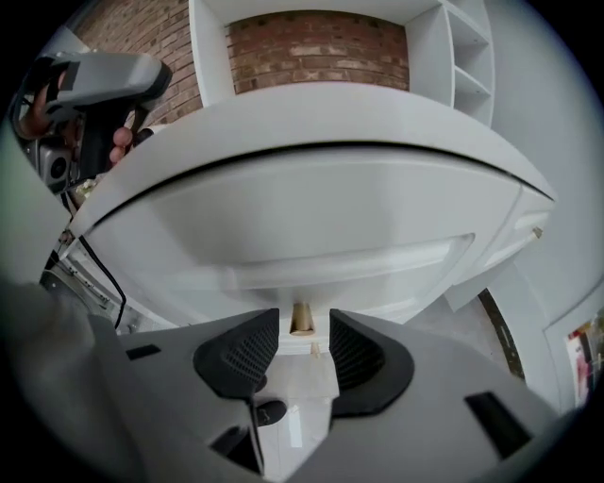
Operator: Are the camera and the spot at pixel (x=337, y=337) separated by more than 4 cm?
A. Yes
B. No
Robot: A
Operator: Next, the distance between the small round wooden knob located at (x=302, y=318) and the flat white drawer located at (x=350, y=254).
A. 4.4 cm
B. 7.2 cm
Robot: B
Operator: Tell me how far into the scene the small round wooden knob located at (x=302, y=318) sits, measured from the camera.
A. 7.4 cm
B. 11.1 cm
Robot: B
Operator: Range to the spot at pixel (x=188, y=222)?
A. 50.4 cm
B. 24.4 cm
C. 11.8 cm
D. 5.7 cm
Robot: D
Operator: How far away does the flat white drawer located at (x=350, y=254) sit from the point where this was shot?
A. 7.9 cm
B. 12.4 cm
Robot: A
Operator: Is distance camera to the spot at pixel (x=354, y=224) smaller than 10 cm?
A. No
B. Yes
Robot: B
